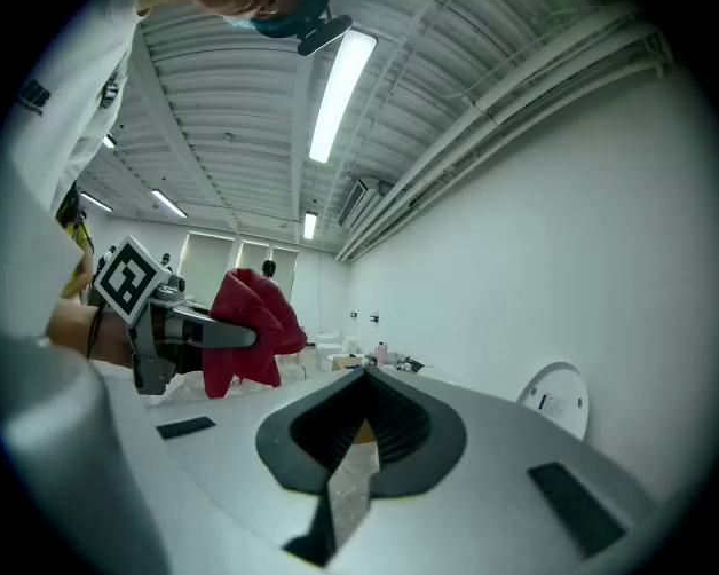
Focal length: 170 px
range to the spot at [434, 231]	69.2 in
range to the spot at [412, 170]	55.0 in
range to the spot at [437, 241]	66.4 in
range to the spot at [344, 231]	148.7 in
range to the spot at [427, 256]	71.8 in
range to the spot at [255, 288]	7.5 in
